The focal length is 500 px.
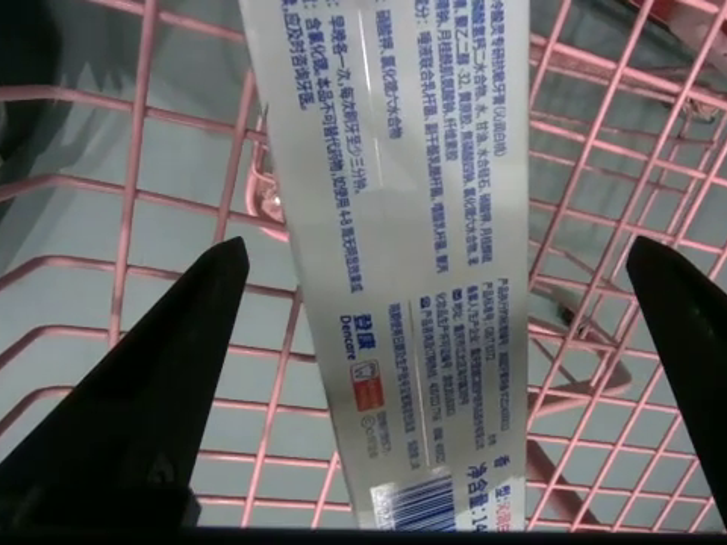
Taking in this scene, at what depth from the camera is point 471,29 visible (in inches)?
2.90

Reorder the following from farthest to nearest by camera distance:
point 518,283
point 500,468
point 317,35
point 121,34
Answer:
point 121,34 > point 500,468 > point 518,283 > point 317,35

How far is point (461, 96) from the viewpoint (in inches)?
3.04

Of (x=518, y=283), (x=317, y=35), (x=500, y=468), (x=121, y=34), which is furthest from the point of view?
(x=121, y=34)

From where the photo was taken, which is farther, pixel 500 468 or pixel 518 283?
pixel 500 468

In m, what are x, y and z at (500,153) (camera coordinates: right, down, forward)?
(0.023, -0.020, 0.083)

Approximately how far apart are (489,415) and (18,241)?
86.6 cm

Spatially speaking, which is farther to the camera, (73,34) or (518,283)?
(73,34)

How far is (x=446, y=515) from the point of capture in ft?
0.385

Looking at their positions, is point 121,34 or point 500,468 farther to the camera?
point 121,34

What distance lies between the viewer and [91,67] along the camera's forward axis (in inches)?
26.61

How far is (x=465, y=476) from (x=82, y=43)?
0.751 m

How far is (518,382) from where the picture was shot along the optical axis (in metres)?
0.105

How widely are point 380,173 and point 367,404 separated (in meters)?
0.046

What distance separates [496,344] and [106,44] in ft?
2.403

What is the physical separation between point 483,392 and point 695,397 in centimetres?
4.2

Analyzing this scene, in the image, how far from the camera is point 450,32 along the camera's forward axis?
7.3 centimetres

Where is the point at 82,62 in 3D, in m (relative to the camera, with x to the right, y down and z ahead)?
(-0.366, -0.274, 0.673)

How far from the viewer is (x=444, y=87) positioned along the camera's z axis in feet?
0.250

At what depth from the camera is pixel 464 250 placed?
88 mm

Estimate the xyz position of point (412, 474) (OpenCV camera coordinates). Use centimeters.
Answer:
(1.1, 4.5, 10.9)

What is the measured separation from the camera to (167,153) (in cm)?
70.7

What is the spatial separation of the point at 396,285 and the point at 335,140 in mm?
27
